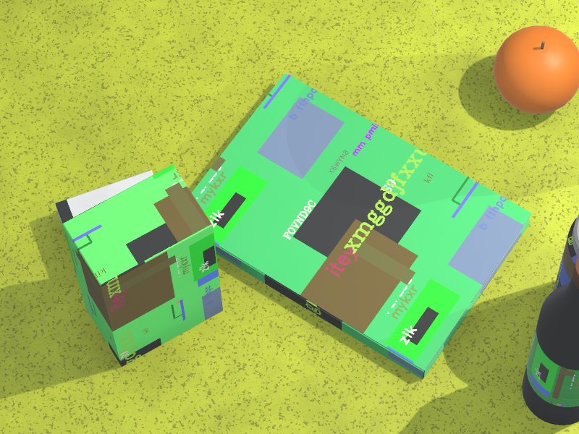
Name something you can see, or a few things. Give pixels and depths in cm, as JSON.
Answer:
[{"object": "book", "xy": [357, 223], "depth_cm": 154.0}]

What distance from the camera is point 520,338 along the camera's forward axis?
4.957ft

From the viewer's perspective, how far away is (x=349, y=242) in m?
1.532

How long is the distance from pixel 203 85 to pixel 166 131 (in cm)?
5.4

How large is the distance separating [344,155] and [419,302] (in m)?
0.147

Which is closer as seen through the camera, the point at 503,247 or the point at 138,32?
the point at 503,247

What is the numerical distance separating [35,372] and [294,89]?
0.326 metres

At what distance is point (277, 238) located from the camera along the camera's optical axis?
1.535m

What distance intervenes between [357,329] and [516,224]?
6.29 inches

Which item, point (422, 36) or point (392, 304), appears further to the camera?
point (422, 36)

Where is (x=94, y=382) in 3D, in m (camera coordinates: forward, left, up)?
(1.500, 0.155, -0.132)

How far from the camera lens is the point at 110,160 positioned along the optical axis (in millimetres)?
1590

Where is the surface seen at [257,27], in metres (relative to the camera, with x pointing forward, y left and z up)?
(1.646, 0.028, 0.166)

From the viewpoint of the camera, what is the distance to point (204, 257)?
1.423 m

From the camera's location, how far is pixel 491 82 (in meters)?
1.617

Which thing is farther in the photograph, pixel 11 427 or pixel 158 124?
pixel 158 124

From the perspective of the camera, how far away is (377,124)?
1601mm

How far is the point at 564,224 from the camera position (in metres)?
1.556
